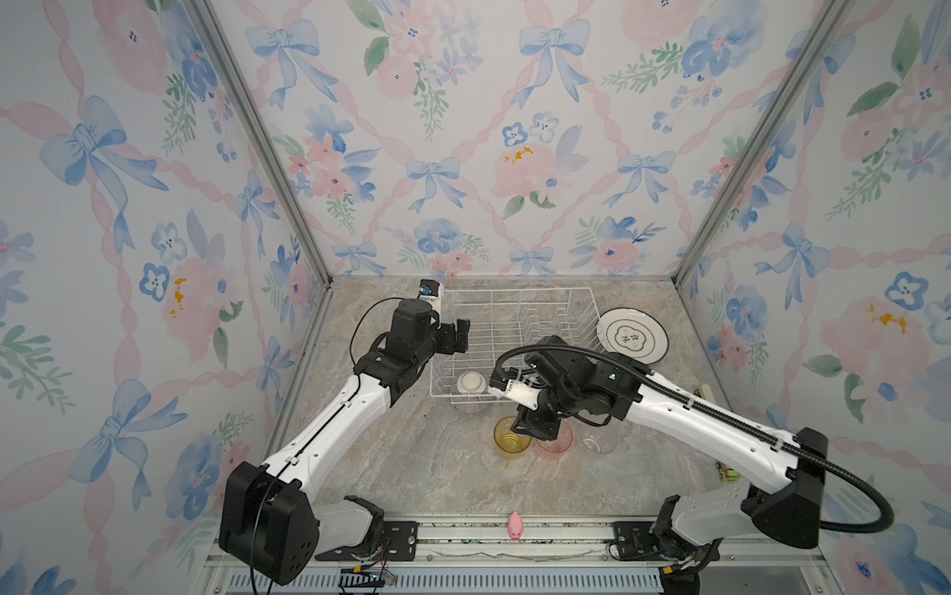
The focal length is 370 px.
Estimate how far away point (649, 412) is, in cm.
47.4
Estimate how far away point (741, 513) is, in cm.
48.7
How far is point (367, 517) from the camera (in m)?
0.64
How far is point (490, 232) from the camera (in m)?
1.13
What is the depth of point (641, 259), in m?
1.21
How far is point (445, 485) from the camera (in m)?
0.83
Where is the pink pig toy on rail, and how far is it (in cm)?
(515, 524), 76.7 cm
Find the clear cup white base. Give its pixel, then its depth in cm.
(467, 409), 89.7 cm
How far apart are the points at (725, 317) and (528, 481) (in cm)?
72.0
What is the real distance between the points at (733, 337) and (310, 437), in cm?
105.5
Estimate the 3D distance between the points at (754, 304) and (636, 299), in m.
0.32
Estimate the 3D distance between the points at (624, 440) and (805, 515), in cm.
50.3
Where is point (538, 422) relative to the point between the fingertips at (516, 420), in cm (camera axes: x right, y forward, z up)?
2.7, -10.1, 2.4
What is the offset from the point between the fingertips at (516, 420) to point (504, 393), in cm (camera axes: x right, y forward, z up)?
-2.9, -8.6, 7.0
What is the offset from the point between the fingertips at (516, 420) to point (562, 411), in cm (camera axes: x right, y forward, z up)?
6.2, -12.8, 4.9
